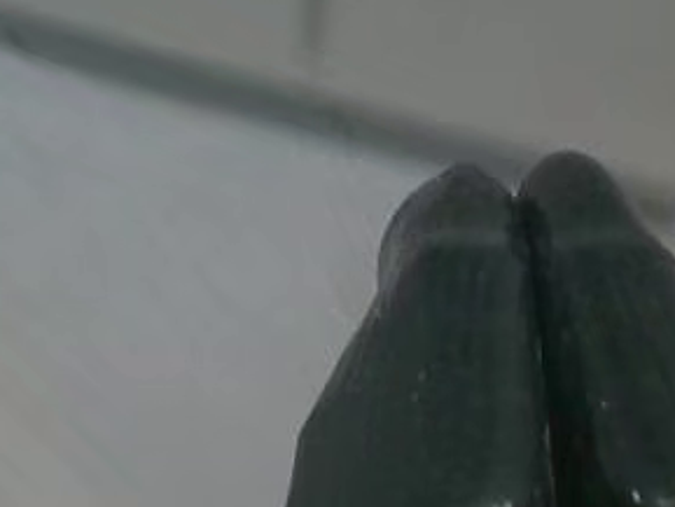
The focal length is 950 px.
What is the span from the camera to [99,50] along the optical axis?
0.202 meters

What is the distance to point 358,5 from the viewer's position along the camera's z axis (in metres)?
0.164

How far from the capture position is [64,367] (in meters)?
0.260

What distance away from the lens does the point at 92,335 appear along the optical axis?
0.248 metres

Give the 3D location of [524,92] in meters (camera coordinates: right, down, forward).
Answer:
(0.032, -0.027, 0.157)

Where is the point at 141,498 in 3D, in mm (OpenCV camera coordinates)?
(-51, 65, 268)

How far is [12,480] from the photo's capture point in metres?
0.297

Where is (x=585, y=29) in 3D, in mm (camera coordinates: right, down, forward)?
(40, -36, 146)

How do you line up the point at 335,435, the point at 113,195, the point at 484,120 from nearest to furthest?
the point at 335,435 < the point at 484,120 < the point at 113,195

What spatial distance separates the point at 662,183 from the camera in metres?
0.154

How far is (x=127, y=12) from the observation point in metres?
0.192

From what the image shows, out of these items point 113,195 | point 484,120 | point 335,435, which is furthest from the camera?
point 113,195

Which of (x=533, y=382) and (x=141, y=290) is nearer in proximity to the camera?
(x=533, y=382)

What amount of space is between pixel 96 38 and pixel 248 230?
0.168 ft

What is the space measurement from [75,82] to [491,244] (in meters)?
0.155

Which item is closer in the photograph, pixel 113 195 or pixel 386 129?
pixel 386 129

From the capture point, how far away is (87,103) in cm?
21.1

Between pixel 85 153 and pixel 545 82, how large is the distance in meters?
0.112

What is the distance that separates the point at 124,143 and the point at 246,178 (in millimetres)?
32

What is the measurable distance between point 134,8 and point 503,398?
150mm

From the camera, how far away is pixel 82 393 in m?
0.261

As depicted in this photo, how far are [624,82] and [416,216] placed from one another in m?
0.077

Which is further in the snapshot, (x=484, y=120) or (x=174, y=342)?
(x=174, y=342)
